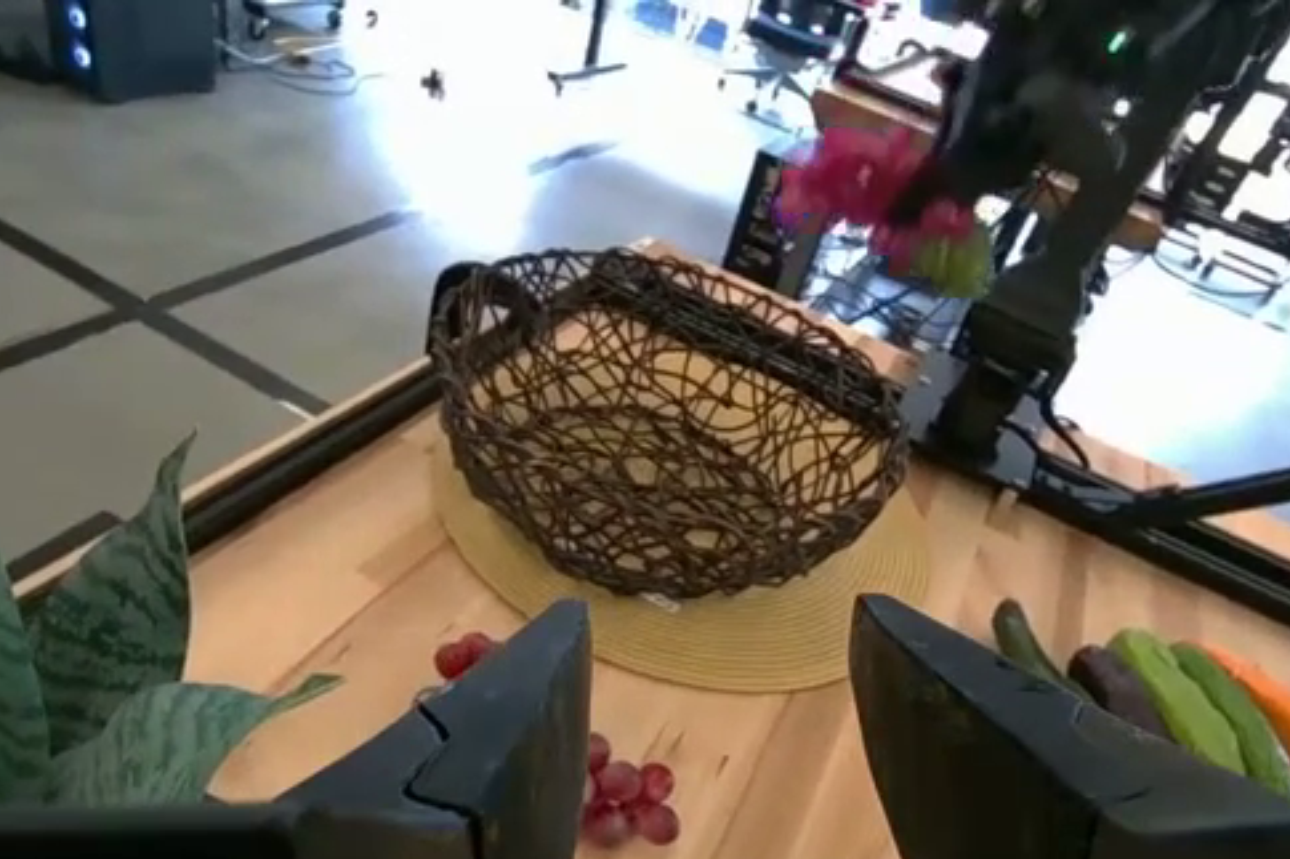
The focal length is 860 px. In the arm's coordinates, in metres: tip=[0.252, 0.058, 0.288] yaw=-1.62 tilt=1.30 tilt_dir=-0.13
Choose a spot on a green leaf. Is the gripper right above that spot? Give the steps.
Green leaf: at (110, 623)
Going straight down, the gripper lands: below the image
Offset right in the image ≈ -0.128 m
Offset up in the image ≈ 0.090 m
Image right, in the arm's axes = (cos(yaw), sin(yaw)) = (cos(-1.62), sin(-1.62)) = (-0.049, -0.999)
Image up, in the arm's axes = (-sin(yaw), cos(yaw)) = (0.999, -0.049)
Move = offset right · image right + offset up · image up = -0.128 · (-0.049, -0.999) + 0.090 · (0.999, -0.049) = (0.096, 0.123) m
Goal = tip + move = (0.252, 0.058) + (0.096, 0.123) = (0.348, 0.181) m
Length of the move = √(0.096² + 0.123²) = 0.156 m
Lined up (within 0.02 m)? 0.156 ≥ 0.02, so no
